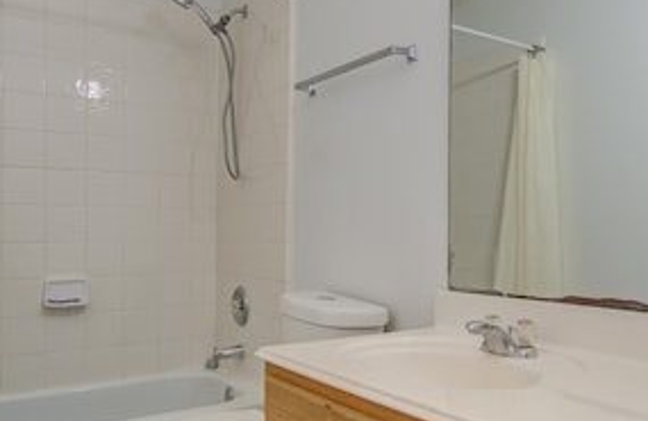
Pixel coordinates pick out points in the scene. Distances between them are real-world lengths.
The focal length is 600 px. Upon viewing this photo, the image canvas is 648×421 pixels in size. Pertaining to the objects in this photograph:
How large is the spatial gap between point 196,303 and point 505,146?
6.58ft

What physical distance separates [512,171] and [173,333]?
205 cm

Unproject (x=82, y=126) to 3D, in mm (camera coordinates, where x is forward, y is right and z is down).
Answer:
(2826, -1014, -355)

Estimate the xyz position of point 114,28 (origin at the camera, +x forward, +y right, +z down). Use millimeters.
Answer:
(2902, -898, -801)

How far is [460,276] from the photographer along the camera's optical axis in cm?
152

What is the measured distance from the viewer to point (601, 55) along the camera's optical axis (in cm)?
119

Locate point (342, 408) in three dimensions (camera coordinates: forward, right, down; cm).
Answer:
(106, 4, 36)

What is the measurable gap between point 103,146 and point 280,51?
97 centimetres

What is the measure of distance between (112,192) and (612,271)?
7.54 ft

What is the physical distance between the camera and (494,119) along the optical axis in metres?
1.45

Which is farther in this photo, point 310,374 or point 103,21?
point 103,21

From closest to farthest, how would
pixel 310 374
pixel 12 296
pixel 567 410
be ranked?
pixel 567 410, pixel 310 374, pixel 12 296

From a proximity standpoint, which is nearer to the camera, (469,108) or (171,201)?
(469,108)

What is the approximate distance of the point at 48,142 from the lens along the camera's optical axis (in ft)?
9.06

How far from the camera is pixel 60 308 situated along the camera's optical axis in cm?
273

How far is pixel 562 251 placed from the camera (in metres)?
1.26

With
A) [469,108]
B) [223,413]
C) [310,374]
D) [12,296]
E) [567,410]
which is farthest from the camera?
[12,296]

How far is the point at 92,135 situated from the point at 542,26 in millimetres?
2123

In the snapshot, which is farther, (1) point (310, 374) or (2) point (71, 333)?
(2) point (71, 333)

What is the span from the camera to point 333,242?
81.8 inches

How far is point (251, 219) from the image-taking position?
8.78 feet

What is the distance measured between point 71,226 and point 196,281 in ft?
1.93

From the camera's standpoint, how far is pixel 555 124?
1.29 metres
